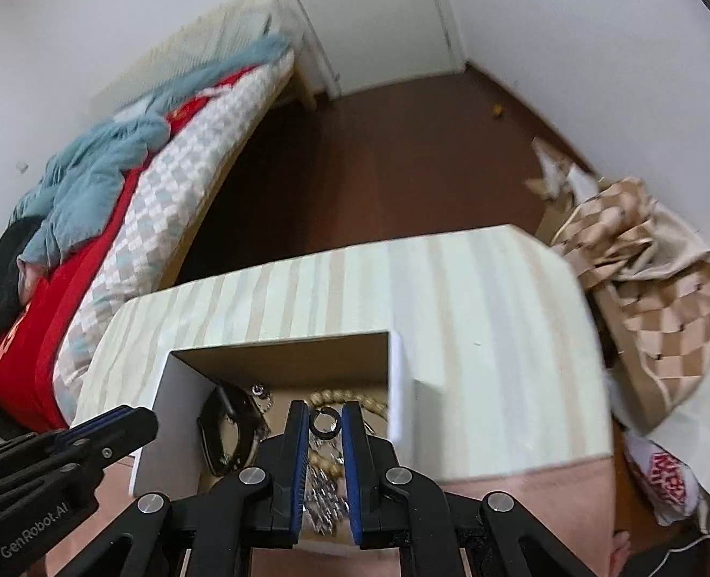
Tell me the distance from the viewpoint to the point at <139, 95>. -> I'd estimate 65 inches.
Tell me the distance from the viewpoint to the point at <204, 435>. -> I'd estimate 9 inches.
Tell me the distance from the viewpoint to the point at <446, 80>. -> I'd estimate 68 inches.
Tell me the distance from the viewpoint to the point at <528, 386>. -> I'd estimate 8 inches.
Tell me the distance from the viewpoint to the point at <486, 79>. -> I'd estimate 60 inches.
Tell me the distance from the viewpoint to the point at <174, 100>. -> I'd estimate 56 inches.
